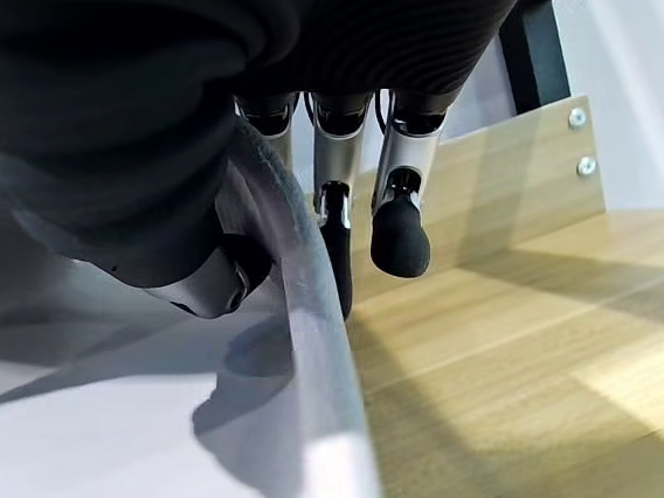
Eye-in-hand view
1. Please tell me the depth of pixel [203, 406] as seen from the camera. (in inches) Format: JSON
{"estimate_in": 4.4}
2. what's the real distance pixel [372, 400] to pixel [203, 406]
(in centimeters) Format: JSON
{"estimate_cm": 11.4}
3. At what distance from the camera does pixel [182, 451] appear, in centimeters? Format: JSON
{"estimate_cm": 9.8}
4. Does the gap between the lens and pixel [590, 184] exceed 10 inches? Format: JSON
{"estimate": true}
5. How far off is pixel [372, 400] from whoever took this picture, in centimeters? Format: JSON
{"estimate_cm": 20.1}
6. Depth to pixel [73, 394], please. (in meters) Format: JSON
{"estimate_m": 0.126}
